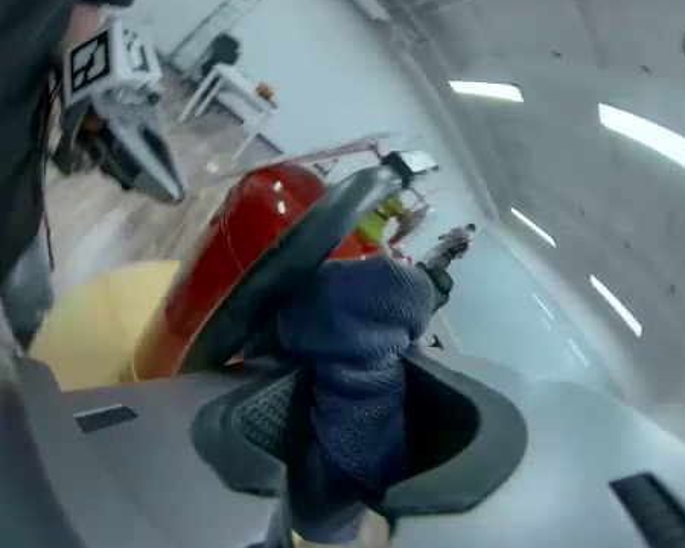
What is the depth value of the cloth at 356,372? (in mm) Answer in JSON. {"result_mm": 84}
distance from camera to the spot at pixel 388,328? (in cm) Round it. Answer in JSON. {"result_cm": 8}
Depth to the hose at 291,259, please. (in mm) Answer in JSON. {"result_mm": 79}
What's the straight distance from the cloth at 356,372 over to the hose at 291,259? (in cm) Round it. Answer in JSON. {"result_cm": 5}
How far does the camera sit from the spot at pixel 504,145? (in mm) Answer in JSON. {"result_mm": 3862}
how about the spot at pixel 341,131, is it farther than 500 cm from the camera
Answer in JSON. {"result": false}
